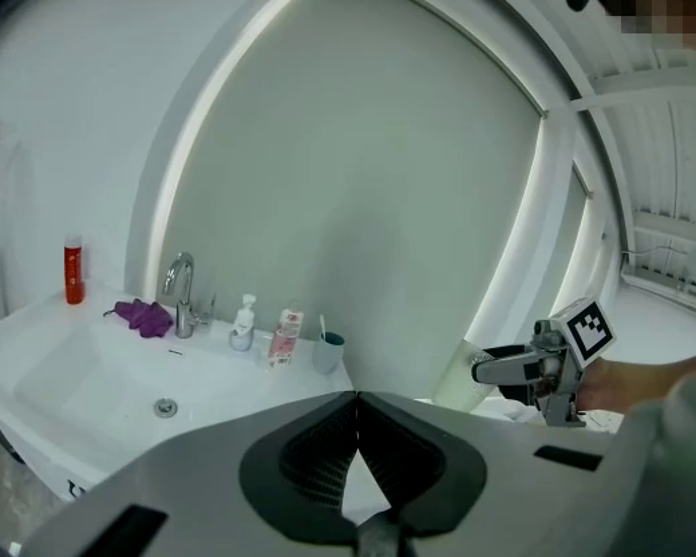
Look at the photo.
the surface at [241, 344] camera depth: 53 cm
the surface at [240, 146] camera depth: 59 cm
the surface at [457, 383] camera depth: 23 cm
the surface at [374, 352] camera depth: 90 cm
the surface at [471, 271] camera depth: 92 cm
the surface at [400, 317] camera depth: 89 cm
